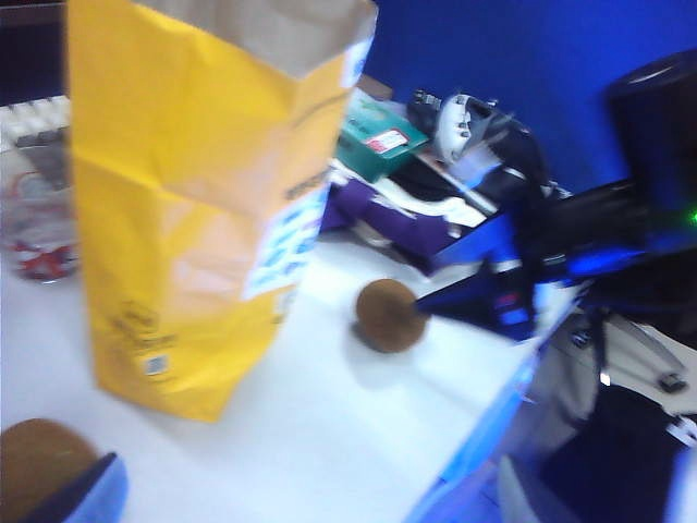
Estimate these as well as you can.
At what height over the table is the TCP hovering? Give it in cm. I'd estimate 25.3cm.
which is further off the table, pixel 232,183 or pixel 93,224 It's pixel 232,183.
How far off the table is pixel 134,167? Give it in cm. Its height is 20.9cm.
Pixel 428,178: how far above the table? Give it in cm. It's 5.4cm up.
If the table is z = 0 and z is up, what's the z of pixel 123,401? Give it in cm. It's 0.0cm up.
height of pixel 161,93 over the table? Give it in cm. It's 24.7cm up.
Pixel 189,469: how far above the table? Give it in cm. It's 0.0cm up.
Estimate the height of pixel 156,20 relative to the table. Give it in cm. It's 27.5cm up.
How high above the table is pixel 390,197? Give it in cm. It's 5.2cm up.
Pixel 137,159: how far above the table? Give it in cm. It's 21.4cm up.
